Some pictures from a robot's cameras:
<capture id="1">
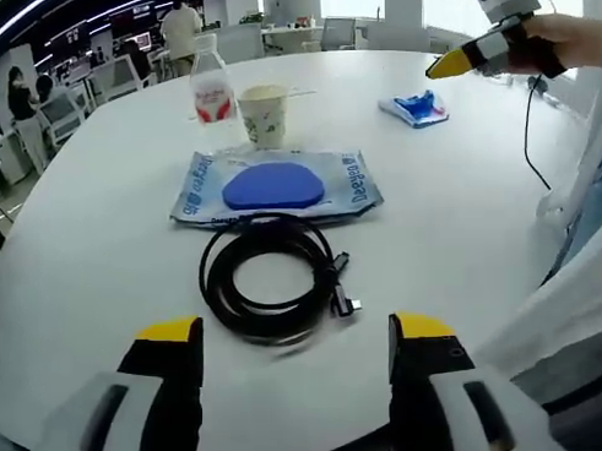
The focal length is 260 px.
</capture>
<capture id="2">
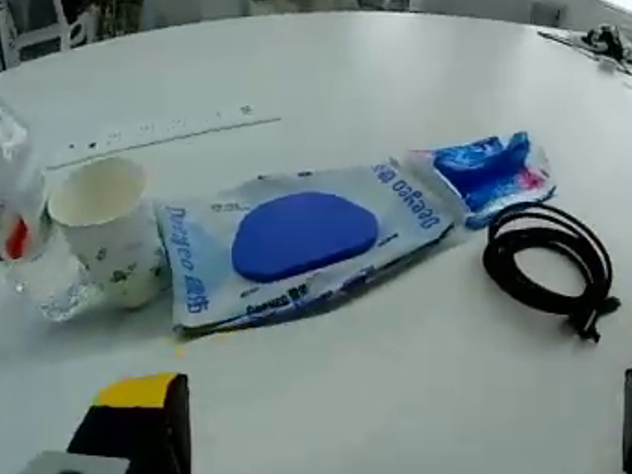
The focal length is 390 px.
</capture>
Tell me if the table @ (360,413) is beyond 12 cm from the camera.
yes
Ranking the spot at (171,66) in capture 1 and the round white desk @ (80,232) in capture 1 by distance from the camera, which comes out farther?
the spot at (171,66) in capture 1
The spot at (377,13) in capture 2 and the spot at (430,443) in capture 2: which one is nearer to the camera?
the spot at (430,443) in capture 2
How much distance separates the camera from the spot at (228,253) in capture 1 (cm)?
approximately 22.6 cm
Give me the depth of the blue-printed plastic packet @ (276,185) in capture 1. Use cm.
approximately 27.9 cm
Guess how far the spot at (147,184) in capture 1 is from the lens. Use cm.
approximately 32.2 cm
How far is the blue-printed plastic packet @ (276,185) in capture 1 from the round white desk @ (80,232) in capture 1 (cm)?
approximately 28.2 cm
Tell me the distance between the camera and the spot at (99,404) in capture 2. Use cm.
approximately 8.6 cm
